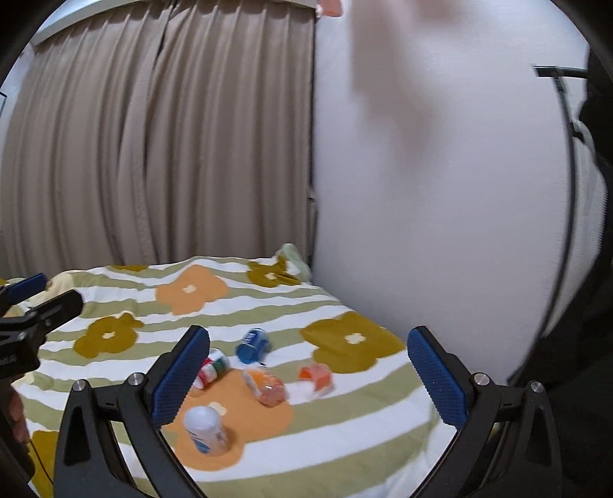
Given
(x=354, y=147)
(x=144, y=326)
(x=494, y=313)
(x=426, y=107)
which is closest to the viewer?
(x=494, y=313)

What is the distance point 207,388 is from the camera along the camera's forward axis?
1.325 feet

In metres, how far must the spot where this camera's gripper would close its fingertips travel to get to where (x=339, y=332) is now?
0.529

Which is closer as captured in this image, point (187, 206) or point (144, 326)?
point (144, 326)

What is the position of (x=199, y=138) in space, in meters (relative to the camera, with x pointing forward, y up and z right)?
(1.001, 0.627, -0.549)

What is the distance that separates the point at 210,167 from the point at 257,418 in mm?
1085

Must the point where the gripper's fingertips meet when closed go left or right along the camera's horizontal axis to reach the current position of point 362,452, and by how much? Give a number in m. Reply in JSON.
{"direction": "right", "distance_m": 0.087}

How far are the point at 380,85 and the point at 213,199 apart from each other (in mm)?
920

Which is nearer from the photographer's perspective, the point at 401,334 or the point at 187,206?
the point at 401,334

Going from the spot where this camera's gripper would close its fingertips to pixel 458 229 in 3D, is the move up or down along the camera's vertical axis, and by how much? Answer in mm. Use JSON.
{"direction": "up", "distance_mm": 120}

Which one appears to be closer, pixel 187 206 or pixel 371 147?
pixel 371 147

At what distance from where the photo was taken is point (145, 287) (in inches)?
30.20

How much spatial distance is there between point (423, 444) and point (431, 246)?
1.730ft

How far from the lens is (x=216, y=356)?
0.449 meters

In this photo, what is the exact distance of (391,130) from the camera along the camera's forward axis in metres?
0.686

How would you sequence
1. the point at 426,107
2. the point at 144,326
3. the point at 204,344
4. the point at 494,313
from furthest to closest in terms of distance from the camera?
the point at 144,326, the point at 426,107, the point at 494,313, the point at 204,344

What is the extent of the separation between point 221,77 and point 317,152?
0.686m

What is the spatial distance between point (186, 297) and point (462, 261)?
87.2cm

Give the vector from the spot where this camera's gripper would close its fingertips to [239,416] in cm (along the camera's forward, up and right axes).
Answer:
(21.2, -24.2, -12.1)

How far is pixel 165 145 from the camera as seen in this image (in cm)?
90.2

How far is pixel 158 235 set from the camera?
1.016 metres

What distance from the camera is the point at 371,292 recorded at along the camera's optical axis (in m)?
0.887

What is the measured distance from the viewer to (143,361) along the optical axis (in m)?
0.434

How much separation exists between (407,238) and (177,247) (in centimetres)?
106.5

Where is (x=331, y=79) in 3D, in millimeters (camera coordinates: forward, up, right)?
(938, 926, 126)

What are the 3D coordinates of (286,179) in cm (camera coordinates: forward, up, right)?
(121.0, 43.4, -11.0)

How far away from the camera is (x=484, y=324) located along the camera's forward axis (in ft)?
1.521
